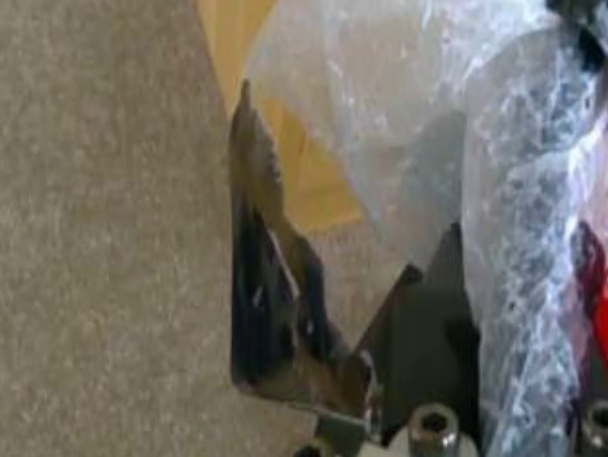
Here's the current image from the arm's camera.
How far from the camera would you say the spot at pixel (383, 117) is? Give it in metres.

About 0.132 metres

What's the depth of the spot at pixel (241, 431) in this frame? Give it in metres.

About 0.372 metres

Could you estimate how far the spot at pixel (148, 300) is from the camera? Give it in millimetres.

About 393 millimetres

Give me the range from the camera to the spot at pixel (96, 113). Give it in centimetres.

About 43.5 centimetres

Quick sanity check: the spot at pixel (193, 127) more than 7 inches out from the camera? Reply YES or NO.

YES

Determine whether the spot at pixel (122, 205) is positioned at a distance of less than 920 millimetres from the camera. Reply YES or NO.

YES

